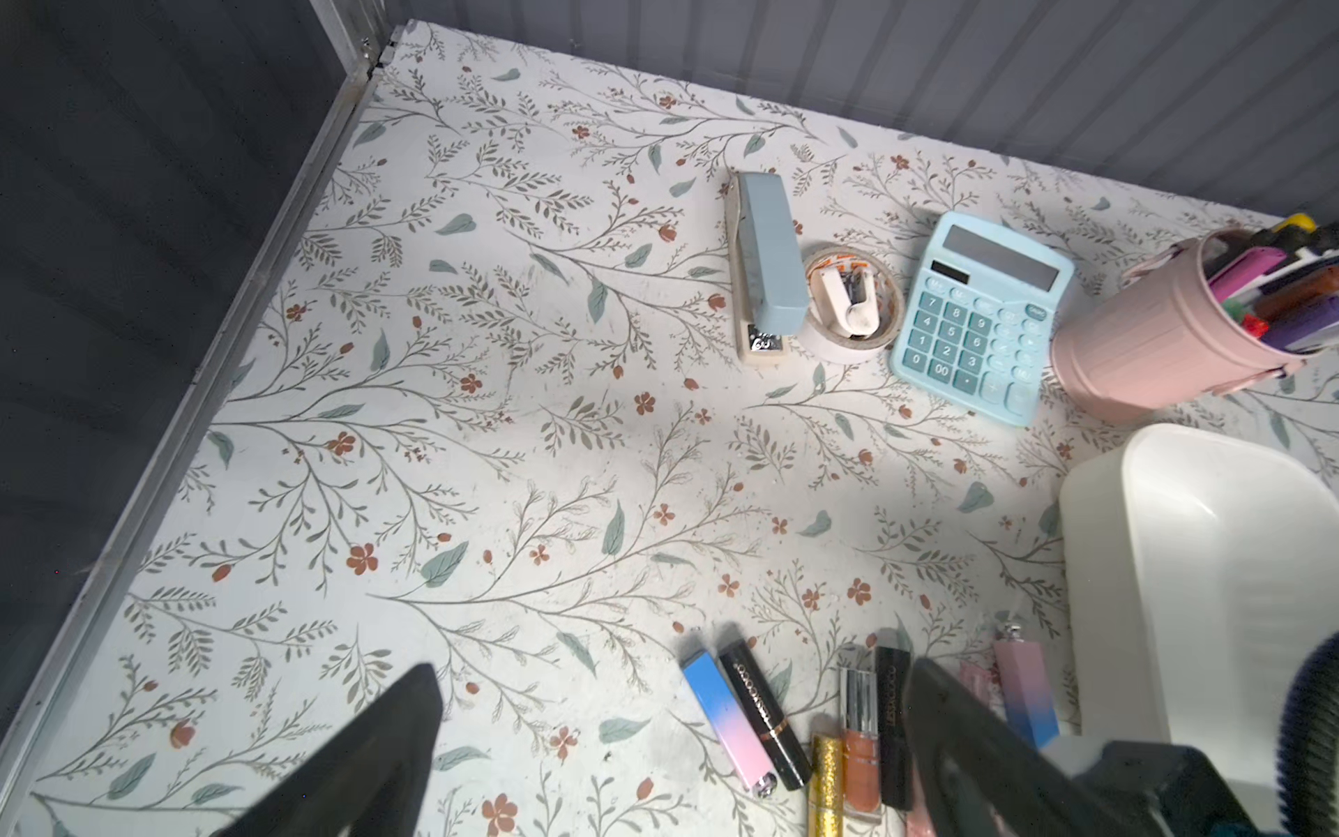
A crop window is centered on the gloss tube near [713, 692]. To re-center it on the light blue calculator near [973, 341], which way should it slide, right or left?
A) left B) right

B)

Moving sideways at a steady speed, the light blue calculator near [973, 341] would exit the picture quickest by heading which way, left or right?
A) right B) left

A)

Sliding the pink pen cup near [1160, 347] straight sideways out of the frame, which way is the longer trip, right or left?
A) left B) right

A)

True or false: from the camera, it is false that the stapler near [769, 283] is right of the pink pen cup near [1160, 347]?
A) false B) true

B)

